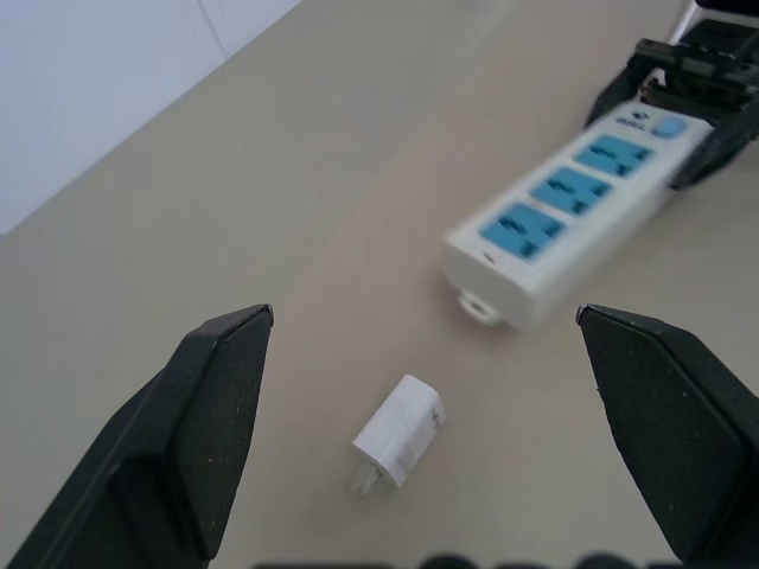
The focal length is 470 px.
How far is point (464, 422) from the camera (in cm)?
24.8
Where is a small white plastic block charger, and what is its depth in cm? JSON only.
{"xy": [404, 426], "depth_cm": 24.1}
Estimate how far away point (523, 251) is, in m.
0.235
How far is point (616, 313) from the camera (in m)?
0.092
